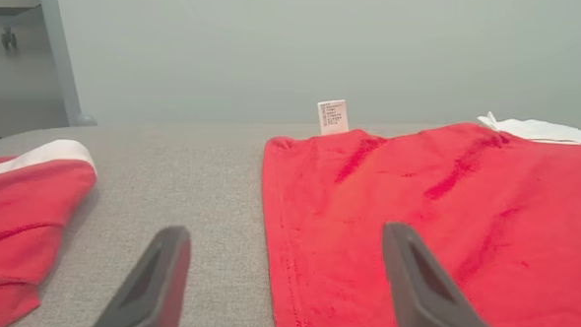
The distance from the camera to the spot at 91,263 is 32.8 centimetres.
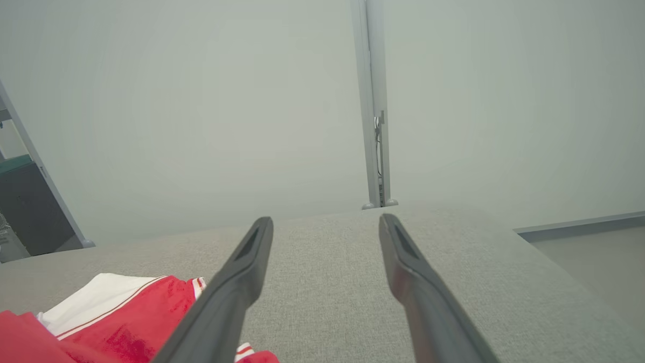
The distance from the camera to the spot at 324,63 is 68.8 centimetres.
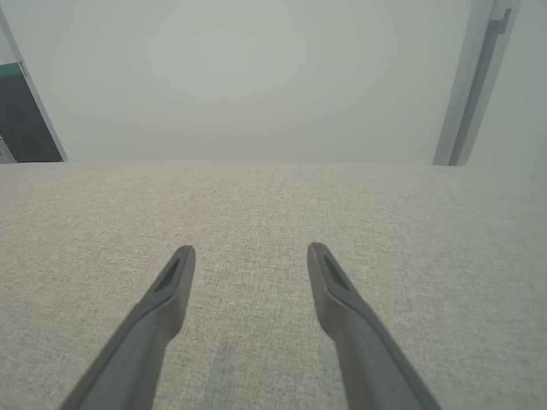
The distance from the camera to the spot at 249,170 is 32.7 centimetres.
